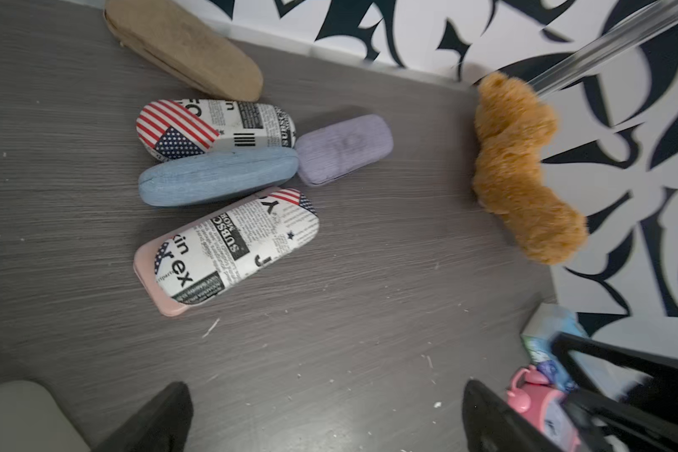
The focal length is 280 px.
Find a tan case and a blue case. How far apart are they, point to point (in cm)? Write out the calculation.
Tan case: pixel (151, 24), depth ≈ 28.0 cm
Blue case: pixel (218, 174), depth ≈ 26.4 cm
Difference across the image ≈ 16.1 cm
Depth difference = 28.0 - 26.4 = 1.6 cm
Distance = sqrt(difference across the image^2 + depth difference^2) = sqrt(16.1^2 + 1.6^2) = 16.2 cm
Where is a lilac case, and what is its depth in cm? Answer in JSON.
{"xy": [352, 143], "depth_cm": 37.0}
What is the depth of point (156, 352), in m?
0.271
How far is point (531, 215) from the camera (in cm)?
39.9
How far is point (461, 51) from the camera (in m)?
0.506
